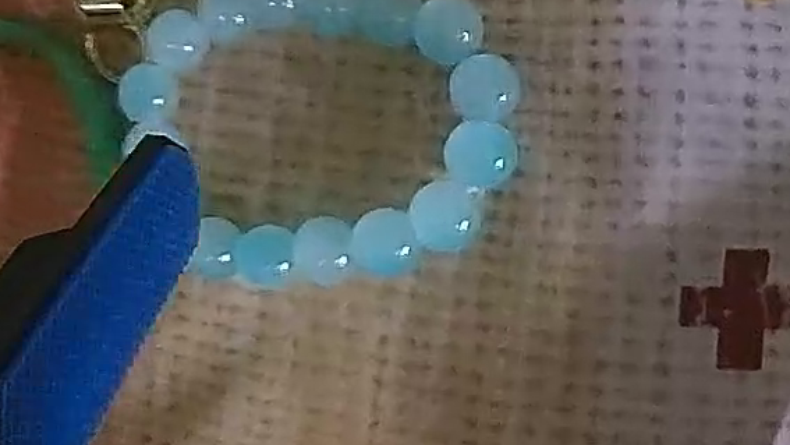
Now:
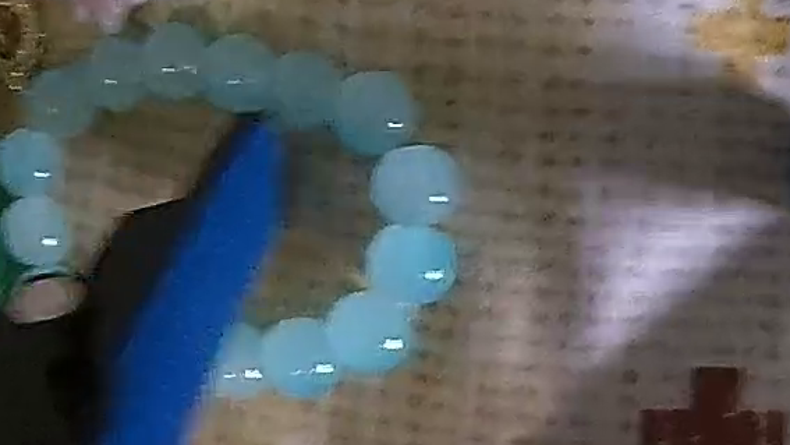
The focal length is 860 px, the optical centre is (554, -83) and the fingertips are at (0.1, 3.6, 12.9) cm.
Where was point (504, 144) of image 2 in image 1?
[557, 52]
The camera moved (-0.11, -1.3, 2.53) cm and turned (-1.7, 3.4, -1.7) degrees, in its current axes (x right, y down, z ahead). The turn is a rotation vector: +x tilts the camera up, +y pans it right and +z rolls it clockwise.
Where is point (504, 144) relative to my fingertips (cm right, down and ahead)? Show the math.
Same point in image 1: (557, 52)
Lens distortion: small
Corrected for the turn = (557, 52) rotated by (1.7, -3.4, 1.7) degrees = (502, 25)
Parallax in y = 25 - 144 = -119 px
Pixels from centre = 25 - (-83) = 108 px
Depth = (focal length · move down - pixels from centre · move ahead) / parallax = (860 · (-1.3) - 108 · 2.53) / (-119) = (-1118 - 273.24) / (-119) = -1391.24 / (-119) = 11.7 cm
Right of the camera = (x - centre x) · depth / focal length = (504 - 554) · 11.7 / 860 = -0.7 cm
Down from the camera = (y - centre y) · depth / focal length = (144 - (-83)) · 11.7 / 860 = 3.1 cm
Offset = (right, down, depth) - fingertips = (-0.7, 3.1, 11.7) - (0.1, 3.6, 12.9) = (-0.8, -0.5, -1.2) cm
Between the fingers? yes
